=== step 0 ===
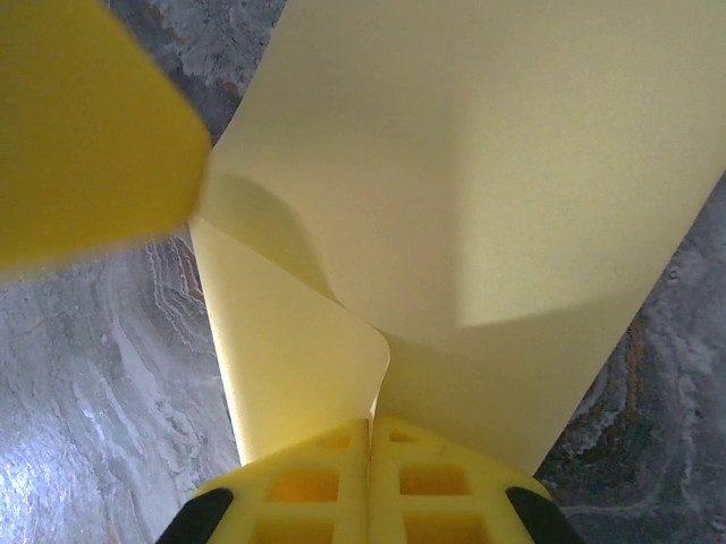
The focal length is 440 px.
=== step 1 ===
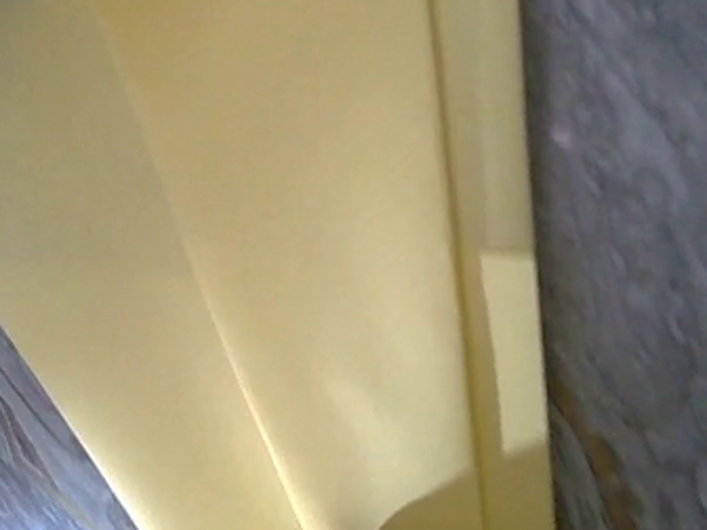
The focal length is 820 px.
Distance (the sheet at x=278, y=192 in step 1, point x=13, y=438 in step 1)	7.3 cm
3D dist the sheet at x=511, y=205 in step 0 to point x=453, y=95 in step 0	2.6 cm
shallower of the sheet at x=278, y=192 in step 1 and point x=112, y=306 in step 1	the sheet at x=278, y=192 in step 1
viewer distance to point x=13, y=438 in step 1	13.2 cm
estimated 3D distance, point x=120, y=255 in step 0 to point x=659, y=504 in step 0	13.9 cm
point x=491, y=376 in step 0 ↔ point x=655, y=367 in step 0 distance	2.8 cm
